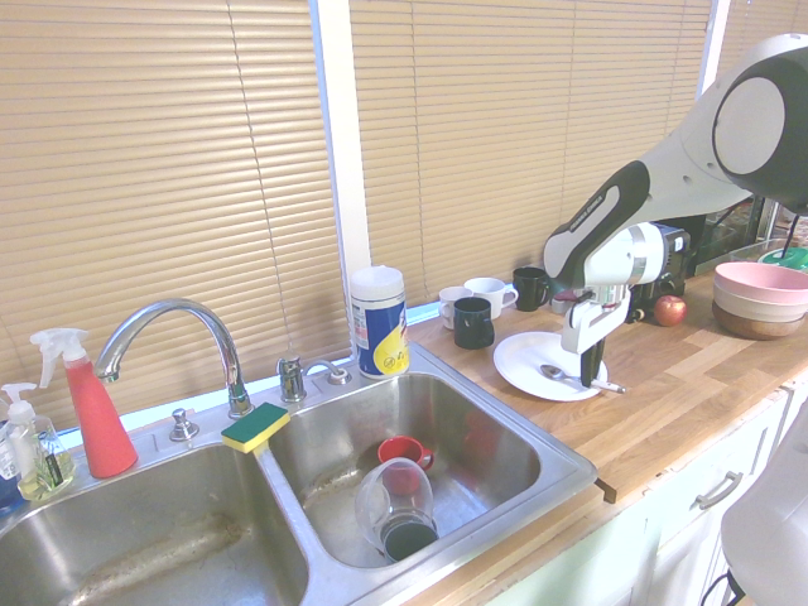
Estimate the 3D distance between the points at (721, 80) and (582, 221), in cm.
23.3
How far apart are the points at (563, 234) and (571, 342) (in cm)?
20.4
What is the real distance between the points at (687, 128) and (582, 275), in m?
0.255
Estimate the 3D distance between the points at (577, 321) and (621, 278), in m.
0.113
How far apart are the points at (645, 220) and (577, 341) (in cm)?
27.6
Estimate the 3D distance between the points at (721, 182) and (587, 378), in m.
0.483
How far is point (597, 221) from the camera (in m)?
0.644
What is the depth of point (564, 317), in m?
0.836
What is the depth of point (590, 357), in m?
0.897
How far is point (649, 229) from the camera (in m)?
0.737
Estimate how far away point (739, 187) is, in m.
0.517
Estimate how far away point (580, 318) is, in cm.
81.9
